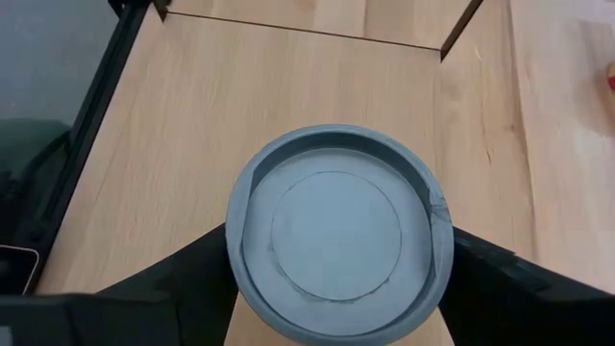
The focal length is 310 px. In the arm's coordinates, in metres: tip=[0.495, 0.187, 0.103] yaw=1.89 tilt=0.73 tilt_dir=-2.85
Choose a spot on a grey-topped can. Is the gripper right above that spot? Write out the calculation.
Grey-topped can: pixel (338, 231)
Where the gripper would land: (335, 228)
Offset right in the picture ≈ 0.000 m
Offset up in the picture ≈ -0.003 m
Picture right, in the arm's axes = (cos(yaw), sin(yaw)) = (cos(1.89), sin(1.89)) = (-0.314, 0.949)
Picture up, in the arm's axes = (-sin(yaw), cos(yaw)) = (-0.949, -0.314)
Move = offset right * picture right + offset up * picture up = 0.000 * (-0.314, 0.949) + (-0.003) * (-0.949, -0.314) = (0.003, 0.001) m
New position = tip + move = (0.495, 0.187) + (0.003, 0.001) = (0.498, 0.188) m
Distance to move = sqrt(0.003^2 + 0.001^2) = 0.003 m
Lined up (within 0.02 m)? 0.003 < 0.02, so yes
